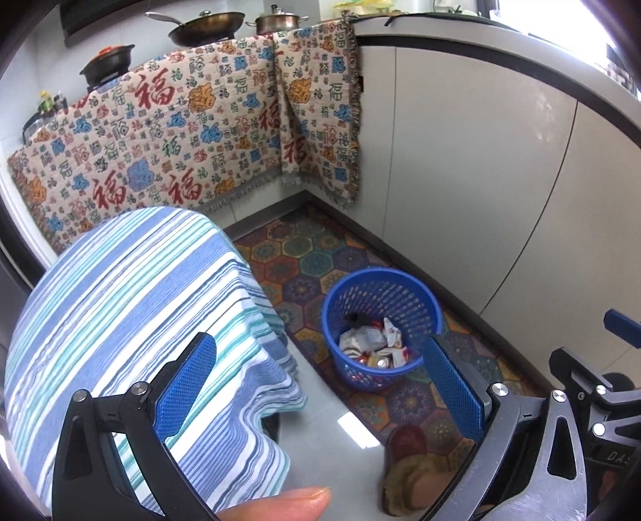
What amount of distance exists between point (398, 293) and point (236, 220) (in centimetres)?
71.6

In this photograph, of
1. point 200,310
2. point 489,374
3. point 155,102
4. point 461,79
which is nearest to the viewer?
point 200,310

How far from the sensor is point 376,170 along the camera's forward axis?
69.6cm

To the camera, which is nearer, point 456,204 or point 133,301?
point 133,301

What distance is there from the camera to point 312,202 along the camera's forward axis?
1.17 metres

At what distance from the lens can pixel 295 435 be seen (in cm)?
54.0

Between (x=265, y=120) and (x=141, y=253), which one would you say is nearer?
(x=141, y=253)

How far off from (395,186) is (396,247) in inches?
8.60

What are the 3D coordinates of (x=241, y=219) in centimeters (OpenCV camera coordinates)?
(-32.6, -18.9, 100.1)

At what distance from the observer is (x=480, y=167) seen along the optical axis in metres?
0.42

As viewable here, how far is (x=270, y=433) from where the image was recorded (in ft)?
1.69

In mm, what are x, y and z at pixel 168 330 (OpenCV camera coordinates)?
(-183, 80, 254)

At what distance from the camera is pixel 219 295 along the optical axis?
11.35 inches

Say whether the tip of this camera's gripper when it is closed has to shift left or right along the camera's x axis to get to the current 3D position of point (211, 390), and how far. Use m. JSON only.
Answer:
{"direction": "left", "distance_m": 0.108}

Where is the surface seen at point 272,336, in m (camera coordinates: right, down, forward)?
(-0.079, 0.122, 0.407)

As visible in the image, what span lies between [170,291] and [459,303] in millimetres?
746

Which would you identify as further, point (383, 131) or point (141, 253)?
point (383, 131)

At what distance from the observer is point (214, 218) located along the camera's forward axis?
907 mm

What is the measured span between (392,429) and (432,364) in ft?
1.96

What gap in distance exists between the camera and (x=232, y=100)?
0.65 m

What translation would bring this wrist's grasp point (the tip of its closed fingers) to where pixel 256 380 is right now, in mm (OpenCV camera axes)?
(-76, 106, 142)

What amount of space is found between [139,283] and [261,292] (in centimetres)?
21.3

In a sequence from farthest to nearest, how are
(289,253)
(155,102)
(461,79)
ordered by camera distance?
(289,253)
(155,102)
(461,79)

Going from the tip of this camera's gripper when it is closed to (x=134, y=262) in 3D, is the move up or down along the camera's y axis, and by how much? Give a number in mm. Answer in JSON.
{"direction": "up", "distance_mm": 39}

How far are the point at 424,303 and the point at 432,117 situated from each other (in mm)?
430

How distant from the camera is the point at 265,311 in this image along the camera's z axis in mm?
458

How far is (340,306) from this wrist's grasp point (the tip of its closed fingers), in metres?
0.48
